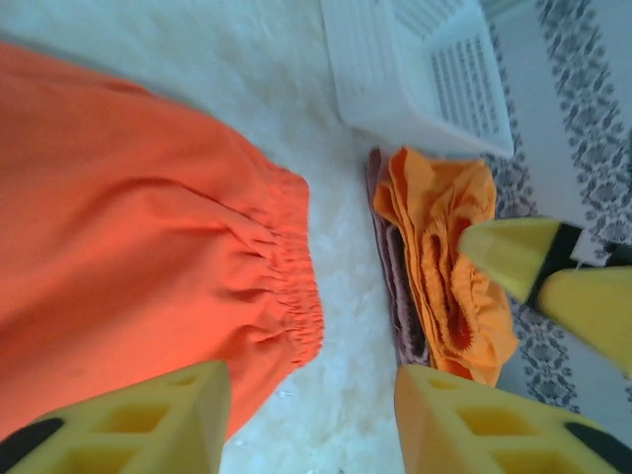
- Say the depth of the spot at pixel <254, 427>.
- 292 mm
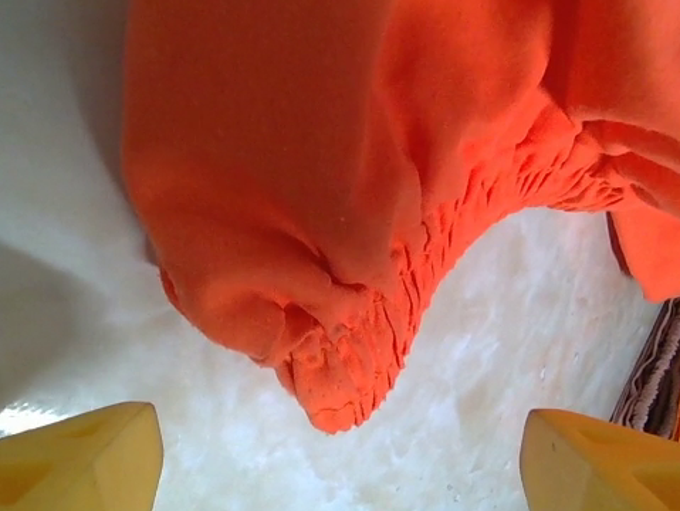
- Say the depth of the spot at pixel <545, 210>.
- 232 mm
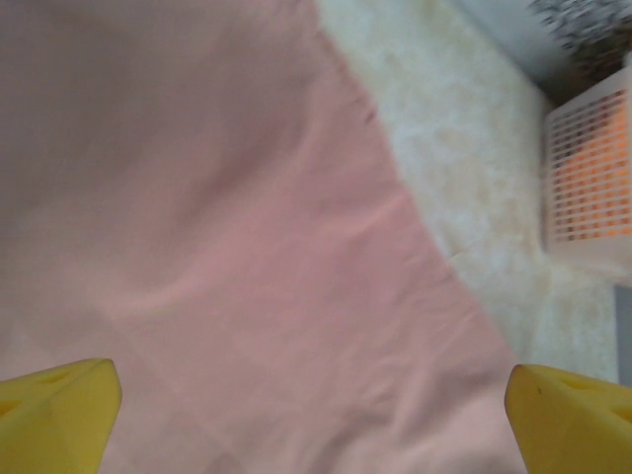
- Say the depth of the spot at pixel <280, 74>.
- 248 mm
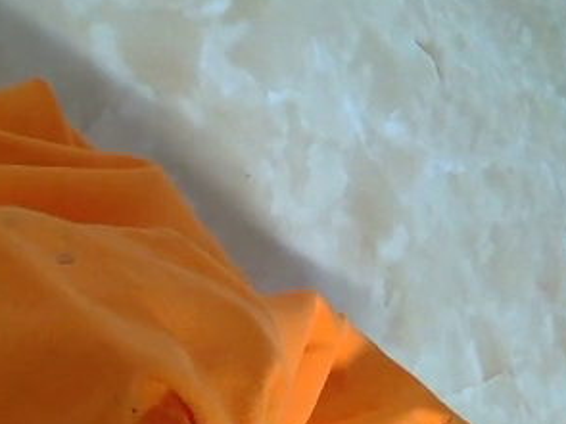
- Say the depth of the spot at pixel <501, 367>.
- 440 mm
